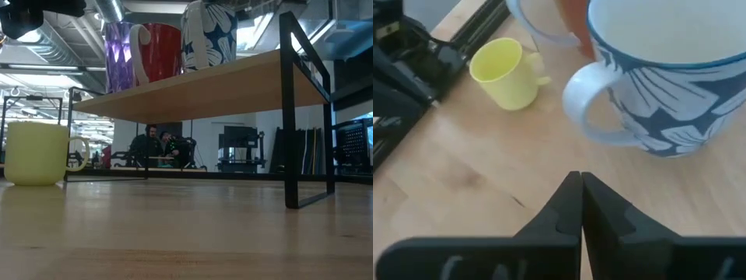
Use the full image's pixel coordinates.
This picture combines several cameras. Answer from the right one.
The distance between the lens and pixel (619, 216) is three inches.
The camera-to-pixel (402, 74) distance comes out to eight inches.
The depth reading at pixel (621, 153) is eight inches.
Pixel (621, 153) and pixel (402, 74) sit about seven inches from each other.
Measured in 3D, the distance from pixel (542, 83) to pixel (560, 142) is five inches.
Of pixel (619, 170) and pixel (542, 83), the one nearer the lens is pixel (619, 170).
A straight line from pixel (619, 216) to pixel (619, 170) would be five inches long.
